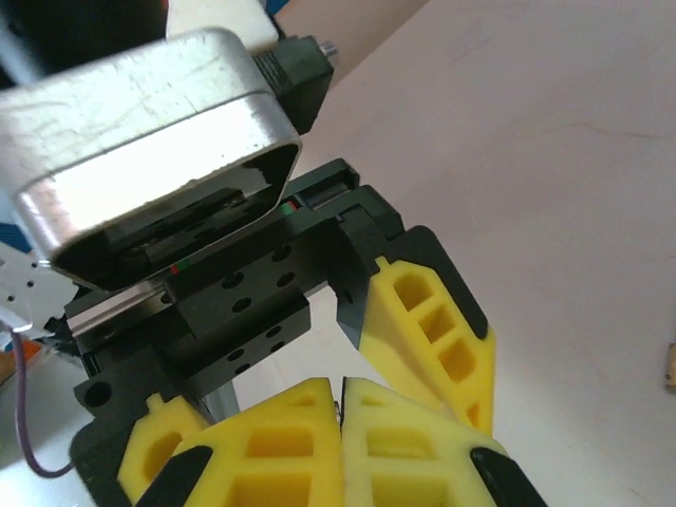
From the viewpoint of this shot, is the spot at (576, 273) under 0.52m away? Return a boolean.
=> true
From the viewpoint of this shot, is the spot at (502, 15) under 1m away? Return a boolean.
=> true
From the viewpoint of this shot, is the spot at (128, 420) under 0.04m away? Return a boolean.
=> false
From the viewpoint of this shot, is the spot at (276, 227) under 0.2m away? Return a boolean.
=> true
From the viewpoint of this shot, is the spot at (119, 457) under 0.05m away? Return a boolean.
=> false
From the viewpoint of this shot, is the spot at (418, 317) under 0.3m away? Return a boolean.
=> true
